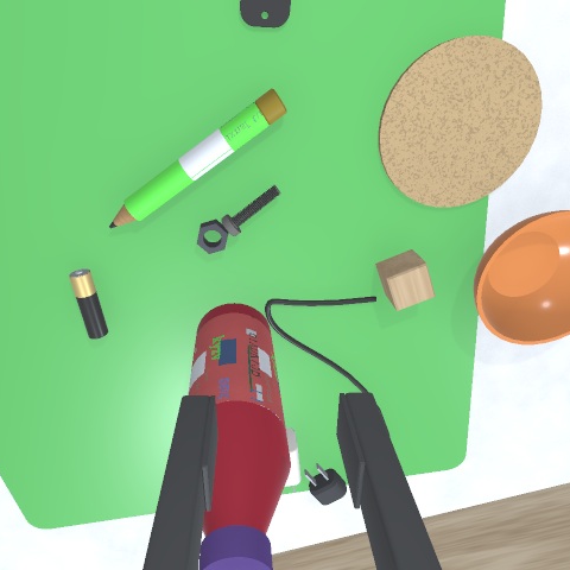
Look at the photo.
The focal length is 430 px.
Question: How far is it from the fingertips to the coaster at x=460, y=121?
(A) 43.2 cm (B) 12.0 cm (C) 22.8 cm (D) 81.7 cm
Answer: C

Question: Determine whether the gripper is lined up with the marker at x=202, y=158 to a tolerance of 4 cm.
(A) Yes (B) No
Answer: B

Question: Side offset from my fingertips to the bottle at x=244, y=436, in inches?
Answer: 0.5 in to the left

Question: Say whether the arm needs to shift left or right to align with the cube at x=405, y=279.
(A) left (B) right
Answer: B

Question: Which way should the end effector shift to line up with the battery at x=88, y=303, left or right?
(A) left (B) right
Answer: A

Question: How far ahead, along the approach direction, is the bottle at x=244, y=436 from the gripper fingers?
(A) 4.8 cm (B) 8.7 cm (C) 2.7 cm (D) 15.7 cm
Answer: A

